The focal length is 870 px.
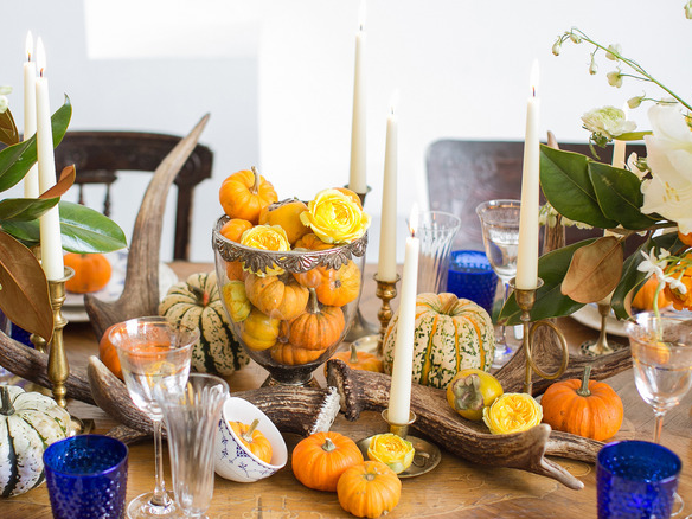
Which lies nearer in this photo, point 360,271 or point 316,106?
point 360,271

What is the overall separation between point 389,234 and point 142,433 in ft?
1.47

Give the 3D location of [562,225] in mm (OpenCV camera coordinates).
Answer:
(312, -49, 1272)

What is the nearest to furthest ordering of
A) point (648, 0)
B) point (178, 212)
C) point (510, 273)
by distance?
point (510, 273) → point (178, 212) → point (648, 0)

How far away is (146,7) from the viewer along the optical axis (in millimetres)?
4049

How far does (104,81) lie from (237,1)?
2.38 feet

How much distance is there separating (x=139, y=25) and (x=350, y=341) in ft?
10.1

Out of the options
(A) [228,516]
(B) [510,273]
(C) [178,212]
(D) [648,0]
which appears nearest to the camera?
(A) [228,516]

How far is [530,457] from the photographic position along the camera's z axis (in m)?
0.97

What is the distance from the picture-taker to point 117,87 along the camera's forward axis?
407cm

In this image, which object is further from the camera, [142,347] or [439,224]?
[439,224]

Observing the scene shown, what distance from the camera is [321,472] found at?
971 mm

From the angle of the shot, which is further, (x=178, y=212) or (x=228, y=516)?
(x=178, y=212)

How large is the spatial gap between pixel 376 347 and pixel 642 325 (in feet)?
1.71

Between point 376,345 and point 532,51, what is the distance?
9.24 feet

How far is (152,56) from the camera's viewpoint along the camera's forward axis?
4089 millimetres

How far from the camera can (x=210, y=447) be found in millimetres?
825

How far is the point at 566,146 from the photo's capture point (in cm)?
212

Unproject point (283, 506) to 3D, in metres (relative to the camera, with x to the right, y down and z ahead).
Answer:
(-0.07, 0.27, 0.96)

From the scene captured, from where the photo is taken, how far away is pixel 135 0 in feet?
13.2

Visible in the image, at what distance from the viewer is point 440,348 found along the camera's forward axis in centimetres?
119

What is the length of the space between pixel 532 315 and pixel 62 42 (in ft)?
10.9

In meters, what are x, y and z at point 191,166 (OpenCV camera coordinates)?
(-0.40, -0.24, 2.25)
